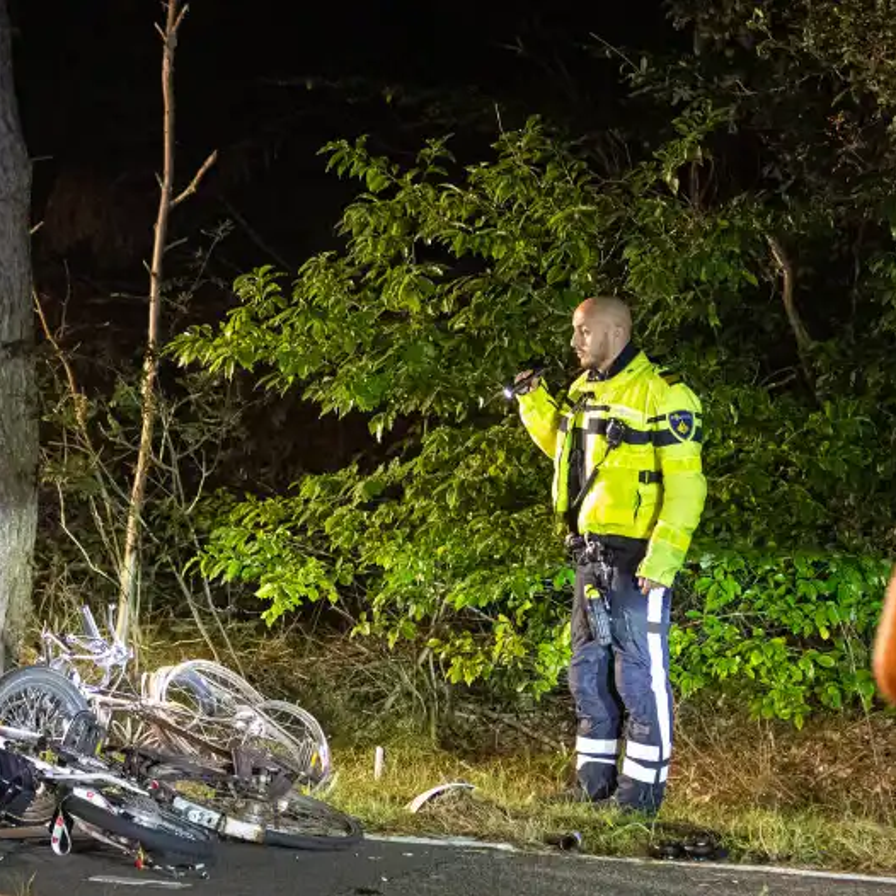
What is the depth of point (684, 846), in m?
6.71
